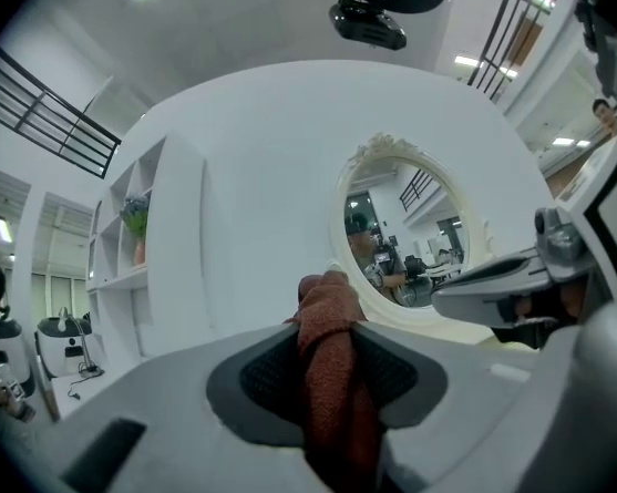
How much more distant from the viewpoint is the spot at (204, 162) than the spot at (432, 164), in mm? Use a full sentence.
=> The extra depth of the spot at (204, 162) over the spot at (432, 164) is 298 mm.
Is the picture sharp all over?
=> No, it looks rather soft, with blurry areas near the edges.
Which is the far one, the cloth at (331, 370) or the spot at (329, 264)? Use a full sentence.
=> Of the cloth at (331, 370) and the spot at (329, 264), the one with the larger depth is the spot at (329, 264).
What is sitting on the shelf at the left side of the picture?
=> A vase with a plant
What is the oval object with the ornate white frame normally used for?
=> It is a mirror, used for looking at one's reflection.
